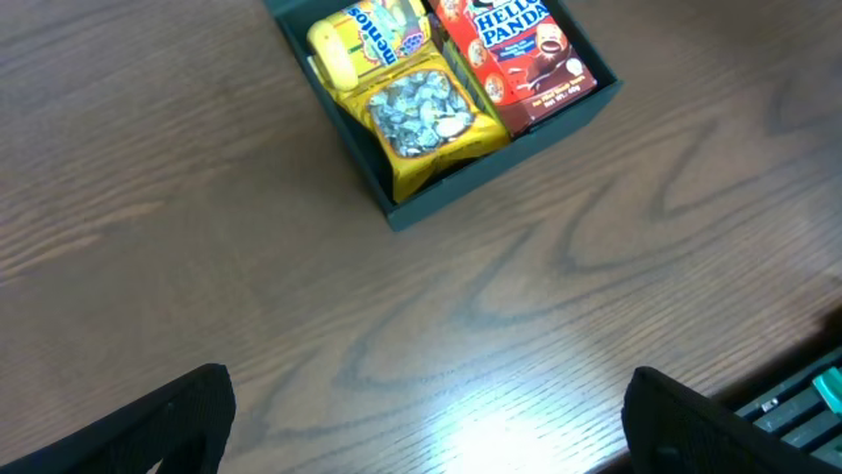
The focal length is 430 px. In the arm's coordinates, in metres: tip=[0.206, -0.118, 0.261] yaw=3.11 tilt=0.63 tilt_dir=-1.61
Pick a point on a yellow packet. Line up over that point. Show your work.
Yellow packet: at (413, 105)
Spot straight below the gripper: (422, 335)
Gap right in the picture ~ -0.008 m
Gap up in the picture ~ 0.186 m
Picture right, in the arm's axes = (cos(yaw), sin(yaw)) = (cos(3.11), sin(3.11)) = (-1.000, 0.032)
Picture up, in the arm's axes = (-sin(yaw), cos(yaw)) = (-0.032, -1.000)
Move = gap right * picture right + gap up * picture up = -0.008 * (-1.000, 0.032) + 0.186 * (-0.032, -1.000) = (0.002, -0.186) m
Goal = tip + move = (0.206, -0.118) + (0.002, -0.186) = (0.208, -0.304) m
Distance to move = sqrt(0.002**2 + (-0.186)**2) = 0.186 m
Lined up before moving (within 0.02 m)? 0.186 >= 0.02, so no
